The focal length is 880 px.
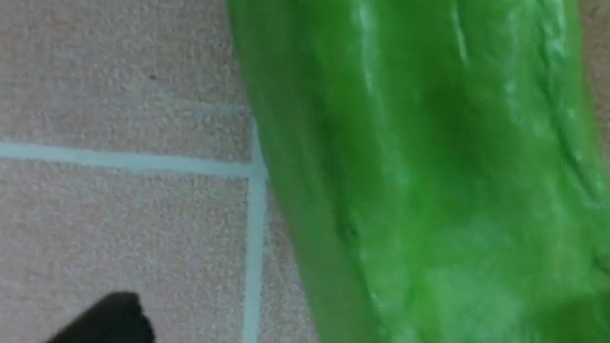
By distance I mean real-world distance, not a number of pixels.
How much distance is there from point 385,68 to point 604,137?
2.48 inches

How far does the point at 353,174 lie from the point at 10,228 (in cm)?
7.9

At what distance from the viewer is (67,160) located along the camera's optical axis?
158mm

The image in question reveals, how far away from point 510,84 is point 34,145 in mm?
89

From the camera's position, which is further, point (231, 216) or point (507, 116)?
point (231, 216)

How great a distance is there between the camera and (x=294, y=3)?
4.27 inches

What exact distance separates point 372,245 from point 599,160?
33 millimetres

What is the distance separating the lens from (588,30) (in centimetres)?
14.5

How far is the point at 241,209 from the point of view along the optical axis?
159mm

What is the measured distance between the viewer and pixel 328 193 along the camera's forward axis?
0.12 m

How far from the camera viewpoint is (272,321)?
16.7 cm

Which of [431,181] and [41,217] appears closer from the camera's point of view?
[431,181]

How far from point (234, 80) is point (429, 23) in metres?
0.06

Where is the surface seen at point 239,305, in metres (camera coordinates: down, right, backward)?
(0.025, -0.012, -0.166)

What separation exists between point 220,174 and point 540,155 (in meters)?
0.07

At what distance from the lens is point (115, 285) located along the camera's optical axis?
0.544 feet

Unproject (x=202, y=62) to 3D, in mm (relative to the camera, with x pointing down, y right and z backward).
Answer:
(-18, -17, -151)

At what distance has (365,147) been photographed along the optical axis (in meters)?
0.11

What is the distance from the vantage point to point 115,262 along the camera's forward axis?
16.4 centimetres

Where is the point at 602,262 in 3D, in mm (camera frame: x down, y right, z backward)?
(12, 40, -116)
